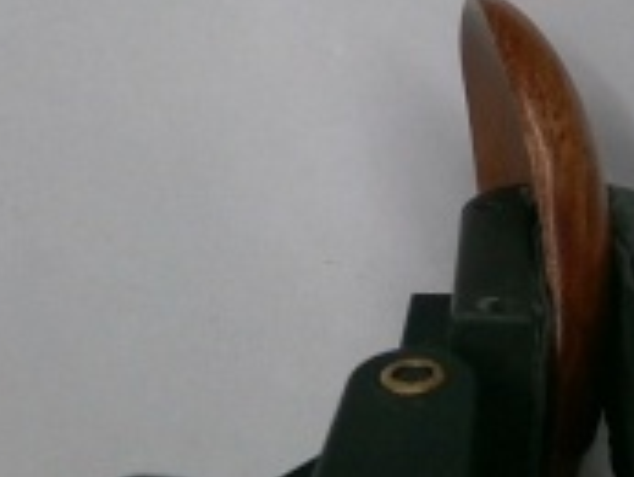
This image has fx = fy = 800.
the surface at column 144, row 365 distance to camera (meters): 0.125
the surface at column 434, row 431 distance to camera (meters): 0.063
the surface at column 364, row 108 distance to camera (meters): 0.125
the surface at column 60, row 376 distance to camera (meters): 0.129
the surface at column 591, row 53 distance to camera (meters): 0.117
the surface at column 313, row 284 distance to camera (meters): 0.121
